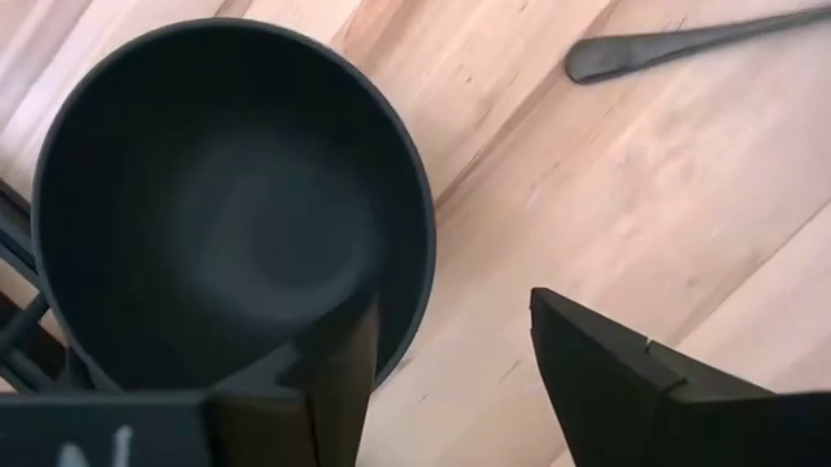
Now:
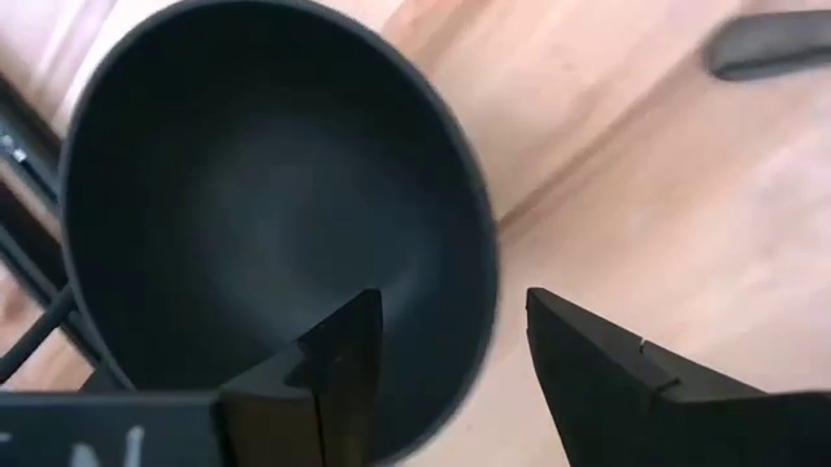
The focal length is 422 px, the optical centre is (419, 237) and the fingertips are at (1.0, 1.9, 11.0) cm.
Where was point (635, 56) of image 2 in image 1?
[516, 70]
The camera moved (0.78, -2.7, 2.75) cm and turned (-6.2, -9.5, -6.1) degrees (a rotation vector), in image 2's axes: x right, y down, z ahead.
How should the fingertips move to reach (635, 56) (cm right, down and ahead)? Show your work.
Match in image 1: (516, 70)
Lens distortion: small
Without the rotation = (516, 70) rotated by (6.2, 9.5, 6.1) degrees = (623, 19)
Shift in y = 19 − 56 = -37 px
Pixels from centre = 19 − 237 = -218 px
Depth = (focal length × move down − pixels from centre × move ahead) / shift = (422 × (-2.7) − (-218) × 2.75) / (-37) = (-1139.4 − (-599.5)) / (-37) = -539.9 / (-37) = 14.6 cm
Right of the camera ≈ 7.6 cm
Down from the camera ≈ -6.4 cm
From the fingertips = (right, down, depth) − fingertips = (7.6, -6.4, 14.6) − (1.0, 1.9, 11.0) = (6.6, -8.3, 3.6) cm
Is that point where the fingertips would close? no
